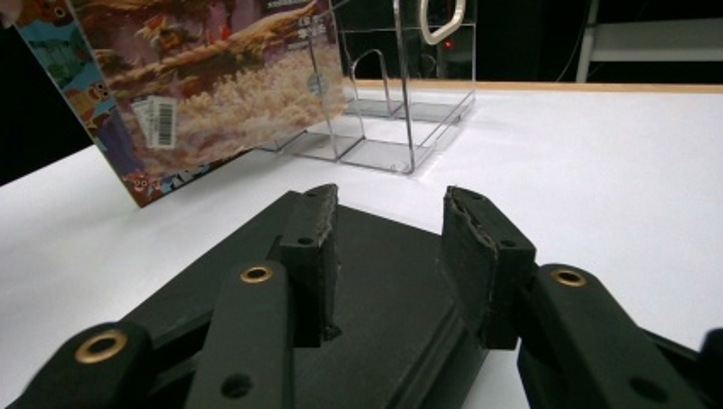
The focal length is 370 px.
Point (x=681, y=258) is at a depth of 7.8 in.
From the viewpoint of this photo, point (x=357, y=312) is 6.2 in away.
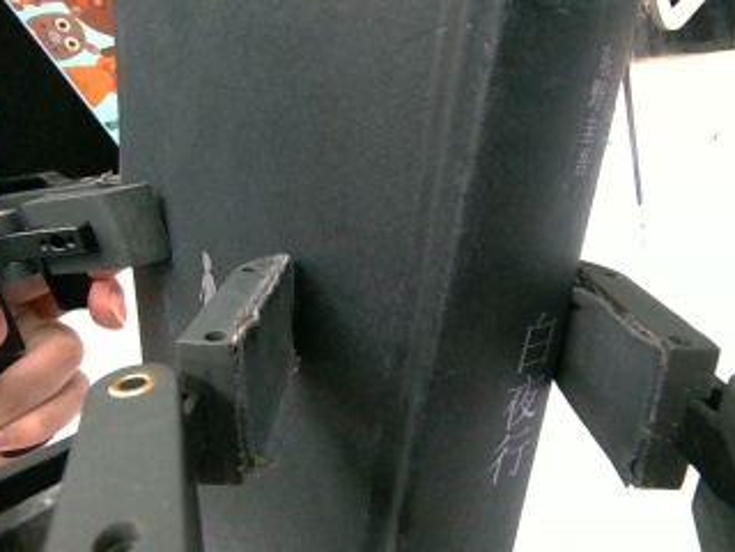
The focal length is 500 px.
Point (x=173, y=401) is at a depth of 2.6 in.
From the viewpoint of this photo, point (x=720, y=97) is 11.4 in away.
